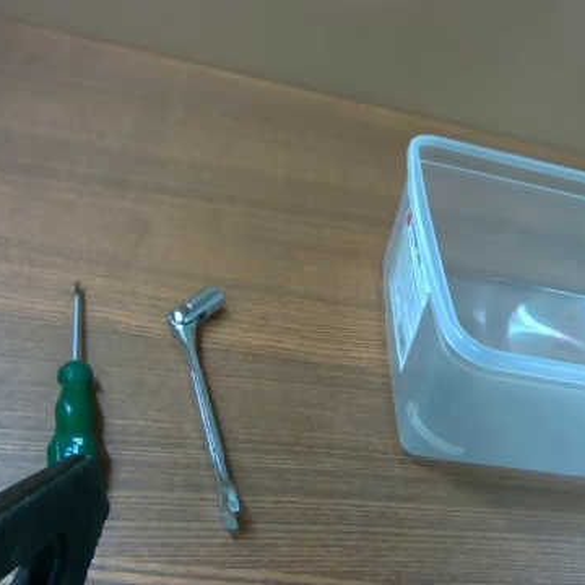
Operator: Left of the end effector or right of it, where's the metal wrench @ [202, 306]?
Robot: left
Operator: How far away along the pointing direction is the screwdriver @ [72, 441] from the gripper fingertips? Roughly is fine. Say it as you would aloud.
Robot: four inches
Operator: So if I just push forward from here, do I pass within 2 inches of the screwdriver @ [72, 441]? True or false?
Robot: false
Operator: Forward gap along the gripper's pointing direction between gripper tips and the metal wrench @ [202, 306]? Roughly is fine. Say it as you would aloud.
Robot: eight inches
